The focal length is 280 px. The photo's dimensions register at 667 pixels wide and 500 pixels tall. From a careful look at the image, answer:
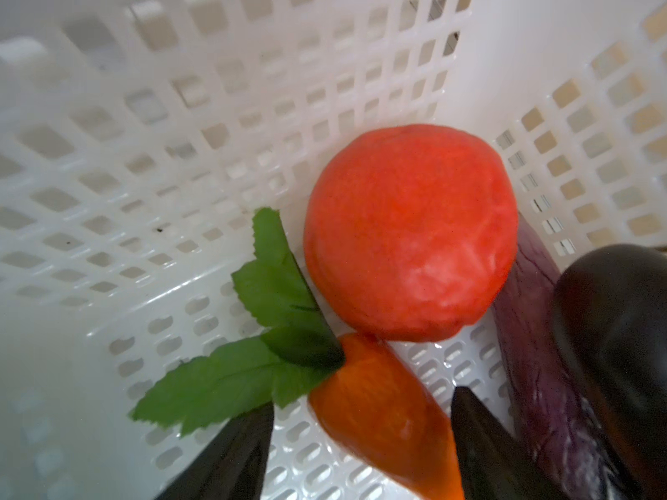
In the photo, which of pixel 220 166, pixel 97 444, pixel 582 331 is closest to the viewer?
pixel 582 331

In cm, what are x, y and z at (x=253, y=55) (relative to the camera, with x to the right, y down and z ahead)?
(-1.9, -4.5, 7.0)

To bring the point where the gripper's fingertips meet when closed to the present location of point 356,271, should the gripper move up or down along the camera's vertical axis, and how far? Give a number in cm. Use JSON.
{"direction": "up", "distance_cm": 4.2}

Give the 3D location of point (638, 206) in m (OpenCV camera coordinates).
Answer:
(0.108, -0.015, 0.088)

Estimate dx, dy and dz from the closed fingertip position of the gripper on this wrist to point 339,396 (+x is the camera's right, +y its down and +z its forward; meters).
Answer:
(-0.007, -0.002, 0.001)

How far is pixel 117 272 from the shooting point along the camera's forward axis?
11.1 cm

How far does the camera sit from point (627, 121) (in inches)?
3.25

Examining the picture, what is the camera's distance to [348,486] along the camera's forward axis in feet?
0.410

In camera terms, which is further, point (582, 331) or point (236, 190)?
point (236, 190)

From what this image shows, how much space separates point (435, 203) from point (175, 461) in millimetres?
139

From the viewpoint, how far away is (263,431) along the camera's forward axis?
0.076 meters

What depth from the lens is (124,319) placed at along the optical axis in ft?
0.421

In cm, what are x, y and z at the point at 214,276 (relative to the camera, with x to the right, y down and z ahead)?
(-5.2, 1.1, 13.4)

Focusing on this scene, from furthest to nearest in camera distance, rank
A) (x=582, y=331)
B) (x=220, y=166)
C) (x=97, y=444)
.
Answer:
(x=97, y=444) → (x=220, y=166) → (x=582, y=331)

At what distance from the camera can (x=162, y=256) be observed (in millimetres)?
116

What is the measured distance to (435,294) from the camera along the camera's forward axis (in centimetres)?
7.4

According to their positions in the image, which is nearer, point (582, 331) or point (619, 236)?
point (582, 331)

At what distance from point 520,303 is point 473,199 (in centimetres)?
6.0

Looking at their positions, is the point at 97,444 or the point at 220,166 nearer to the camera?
the point at 220,166

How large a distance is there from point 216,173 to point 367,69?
0.058 m

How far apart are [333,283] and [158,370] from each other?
0.092m

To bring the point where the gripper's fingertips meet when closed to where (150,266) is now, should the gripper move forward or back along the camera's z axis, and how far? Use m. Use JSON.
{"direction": "forward", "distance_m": 0.022}

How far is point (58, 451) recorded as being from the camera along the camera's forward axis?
0.108 metres

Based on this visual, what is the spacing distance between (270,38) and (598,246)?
13.5 cm

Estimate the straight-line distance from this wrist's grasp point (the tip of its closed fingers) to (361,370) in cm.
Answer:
0.9

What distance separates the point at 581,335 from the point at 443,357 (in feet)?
0.231

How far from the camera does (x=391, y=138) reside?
8.7 centimetres
